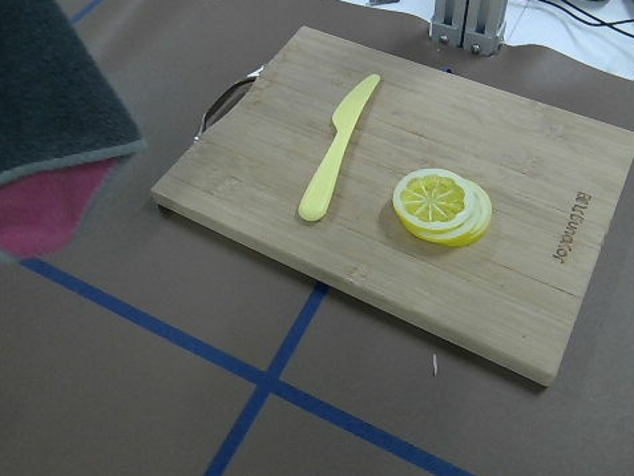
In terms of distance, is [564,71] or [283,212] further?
[564,71]

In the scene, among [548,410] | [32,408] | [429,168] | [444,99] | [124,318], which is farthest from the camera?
[444,99]

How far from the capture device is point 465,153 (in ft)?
1.617

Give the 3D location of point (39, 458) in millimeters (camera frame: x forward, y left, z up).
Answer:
(395, 172, -136)

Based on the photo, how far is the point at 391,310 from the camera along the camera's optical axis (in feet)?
1.403

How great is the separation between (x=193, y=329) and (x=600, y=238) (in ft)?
0.978

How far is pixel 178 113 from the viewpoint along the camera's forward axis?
563 mm

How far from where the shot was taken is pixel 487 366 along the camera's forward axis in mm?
407

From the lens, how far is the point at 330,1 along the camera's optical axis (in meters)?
0.648

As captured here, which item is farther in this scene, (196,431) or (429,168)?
(429,168)

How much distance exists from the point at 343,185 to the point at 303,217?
0.146 feet

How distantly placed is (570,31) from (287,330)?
1.856 ft

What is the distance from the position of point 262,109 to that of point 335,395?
0.261 meters

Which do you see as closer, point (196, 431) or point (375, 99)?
point (196, 431)

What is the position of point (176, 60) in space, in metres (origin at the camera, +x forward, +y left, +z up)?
(0.607, 0.139, 0.176)

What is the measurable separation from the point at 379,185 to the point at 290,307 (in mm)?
120

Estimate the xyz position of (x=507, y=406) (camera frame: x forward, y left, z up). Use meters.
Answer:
(0.391, -0.121, -0.107)

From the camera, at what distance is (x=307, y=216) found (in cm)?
46.2

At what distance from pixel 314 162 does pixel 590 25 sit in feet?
1.552

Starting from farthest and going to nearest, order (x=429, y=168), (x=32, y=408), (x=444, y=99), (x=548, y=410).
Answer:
1. (x=444, y=99)
2. (x=429, y=168)
3. (x=32, y=408)
4. (x=548, y=410)

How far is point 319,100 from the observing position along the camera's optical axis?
54.0 cm

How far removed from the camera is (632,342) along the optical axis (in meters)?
0.409

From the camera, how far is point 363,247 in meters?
0.448
